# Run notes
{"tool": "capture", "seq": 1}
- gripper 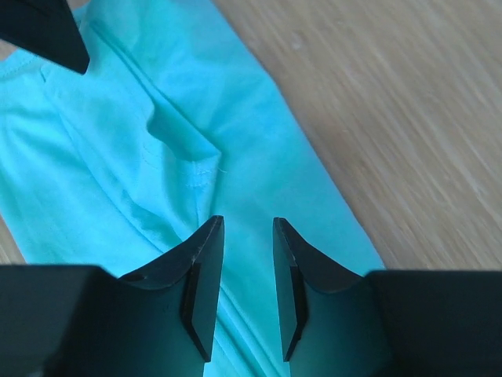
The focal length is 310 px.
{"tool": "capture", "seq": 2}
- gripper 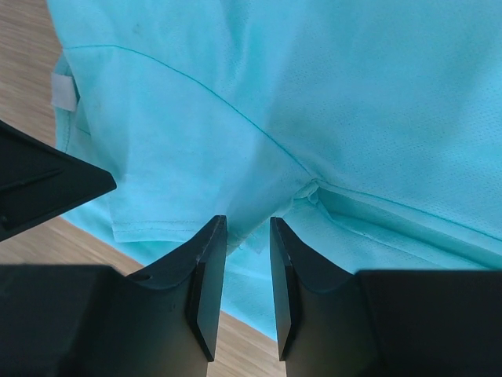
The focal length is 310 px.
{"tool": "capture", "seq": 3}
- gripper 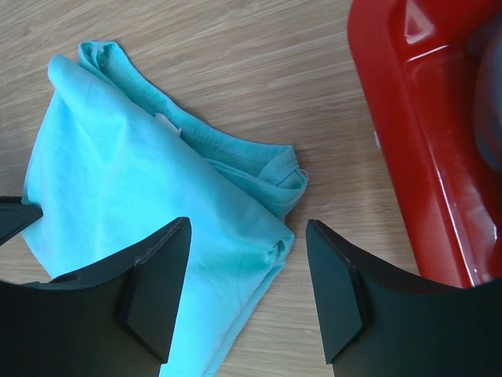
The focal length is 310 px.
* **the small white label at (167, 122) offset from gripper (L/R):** 60 millimetres left
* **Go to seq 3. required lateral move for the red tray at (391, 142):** right
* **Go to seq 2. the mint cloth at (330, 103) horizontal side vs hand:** right
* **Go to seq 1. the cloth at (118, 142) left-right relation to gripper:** left
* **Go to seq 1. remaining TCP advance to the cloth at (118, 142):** 71 millimetres
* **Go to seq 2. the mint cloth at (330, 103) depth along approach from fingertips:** 46 millimetres
